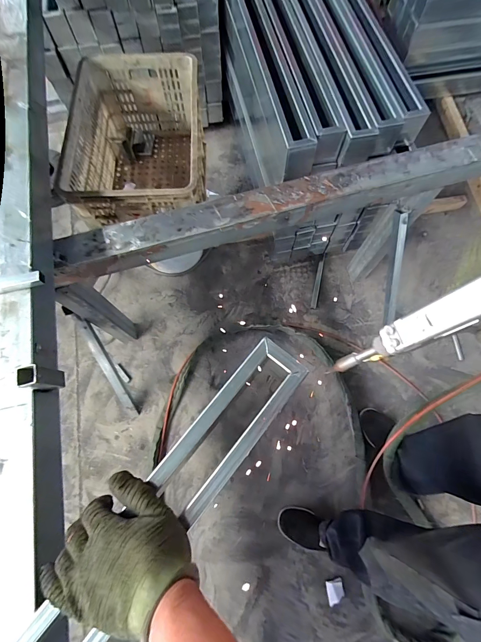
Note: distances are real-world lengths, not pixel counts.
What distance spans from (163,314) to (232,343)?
32.2 cm

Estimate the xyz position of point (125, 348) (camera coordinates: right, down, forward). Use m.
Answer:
(-0.469, 0.111, 1.258)

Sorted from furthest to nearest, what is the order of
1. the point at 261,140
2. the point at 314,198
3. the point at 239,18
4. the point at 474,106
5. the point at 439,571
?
the point at 474,106 > the point at 261,140 > the point at 239,18 > the point at 314,198 > the point at 439,571

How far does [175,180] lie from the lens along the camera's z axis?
1.07 metres

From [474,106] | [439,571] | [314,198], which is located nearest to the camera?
[439,571]

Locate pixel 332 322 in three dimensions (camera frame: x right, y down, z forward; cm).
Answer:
(39.3, 0.6, 132.3)

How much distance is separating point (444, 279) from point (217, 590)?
1.51 m

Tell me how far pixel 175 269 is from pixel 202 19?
0.94m

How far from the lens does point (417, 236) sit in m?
1.47

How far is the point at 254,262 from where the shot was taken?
1422 mm

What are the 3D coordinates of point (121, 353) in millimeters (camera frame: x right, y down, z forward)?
(-483, 132, 1250)

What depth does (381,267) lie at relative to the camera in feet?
4.44

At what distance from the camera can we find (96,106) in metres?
0.98

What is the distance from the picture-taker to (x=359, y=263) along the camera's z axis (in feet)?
4.14

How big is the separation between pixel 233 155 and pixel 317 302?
0.90 m

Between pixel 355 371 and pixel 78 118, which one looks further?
pixel 355 371

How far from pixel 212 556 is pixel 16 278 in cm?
104.3

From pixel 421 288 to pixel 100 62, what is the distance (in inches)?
57.12

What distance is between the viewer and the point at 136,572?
0.30 metres

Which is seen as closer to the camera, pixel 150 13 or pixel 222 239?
pixel 222 239

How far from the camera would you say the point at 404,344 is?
0.34m

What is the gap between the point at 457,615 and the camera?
489 mm

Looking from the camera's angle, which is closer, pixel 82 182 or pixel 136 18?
pixel 82 182
